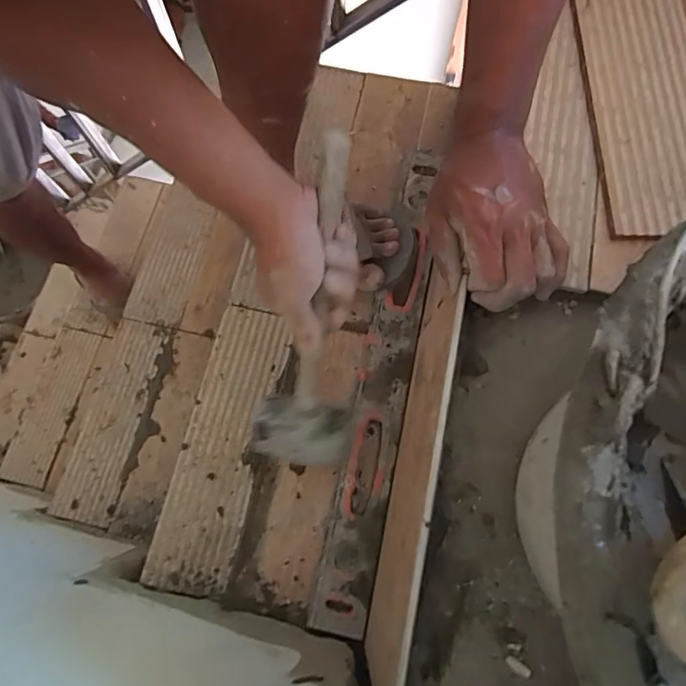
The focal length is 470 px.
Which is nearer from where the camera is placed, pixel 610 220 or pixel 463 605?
pixel 463 605

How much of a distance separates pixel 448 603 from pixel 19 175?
2.353 ft

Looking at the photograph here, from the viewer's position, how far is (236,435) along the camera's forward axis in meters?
0.559

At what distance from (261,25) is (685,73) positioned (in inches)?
14.65

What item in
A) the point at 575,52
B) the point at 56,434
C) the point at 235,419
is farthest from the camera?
the point at 56,434

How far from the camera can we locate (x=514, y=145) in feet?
1.169

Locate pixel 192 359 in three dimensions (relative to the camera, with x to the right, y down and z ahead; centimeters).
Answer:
(-25.9, 2.8, 81.2)

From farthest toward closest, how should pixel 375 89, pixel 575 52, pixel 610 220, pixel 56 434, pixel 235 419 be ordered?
pixel 56 434 → pixel 375 89 → pixel 235 419 → pixel 575 52 → pixel 610 220

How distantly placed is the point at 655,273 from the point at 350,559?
417 millimetres

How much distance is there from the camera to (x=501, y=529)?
1.156ft

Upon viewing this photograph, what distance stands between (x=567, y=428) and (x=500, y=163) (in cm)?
23.5

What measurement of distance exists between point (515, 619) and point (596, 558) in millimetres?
211

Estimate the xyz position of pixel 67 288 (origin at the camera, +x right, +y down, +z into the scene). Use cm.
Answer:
(-76.8, -15.2, 131.1)

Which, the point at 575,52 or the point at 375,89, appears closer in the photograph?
the point at 575,52

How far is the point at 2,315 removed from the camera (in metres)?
1.372

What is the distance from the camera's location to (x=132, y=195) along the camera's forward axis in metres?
1.147

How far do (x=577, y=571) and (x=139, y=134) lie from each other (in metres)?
0.346

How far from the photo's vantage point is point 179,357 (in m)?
0.811

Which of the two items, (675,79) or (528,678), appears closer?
(528,678)

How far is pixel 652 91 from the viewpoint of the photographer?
416mm

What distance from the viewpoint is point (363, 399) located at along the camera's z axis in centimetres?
53.9

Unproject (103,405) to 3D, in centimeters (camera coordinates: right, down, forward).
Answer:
(-40.0, 10.4, 78.6)

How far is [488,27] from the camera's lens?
0.308 metres
